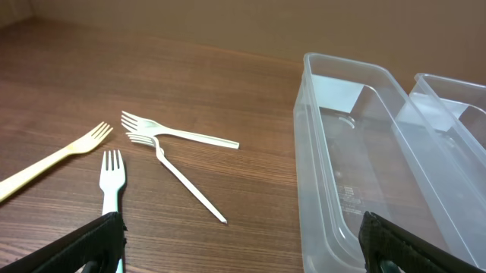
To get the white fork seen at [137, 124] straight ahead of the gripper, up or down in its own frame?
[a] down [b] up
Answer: [a] down
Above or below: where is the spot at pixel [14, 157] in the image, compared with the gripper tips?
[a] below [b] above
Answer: [b] above
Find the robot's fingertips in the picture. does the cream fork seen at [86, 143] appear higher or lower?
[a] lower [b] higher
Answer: [b] higher
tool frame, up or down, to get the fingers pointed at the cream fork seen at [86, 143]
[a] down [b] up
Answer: [a] down
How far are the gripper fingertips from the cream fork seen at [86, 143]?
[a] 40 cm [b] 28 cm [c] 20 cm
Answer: [b] 28 cm
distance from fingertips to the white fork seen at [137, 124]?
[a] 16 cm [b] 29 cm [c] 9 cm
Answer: [b] 29 cm
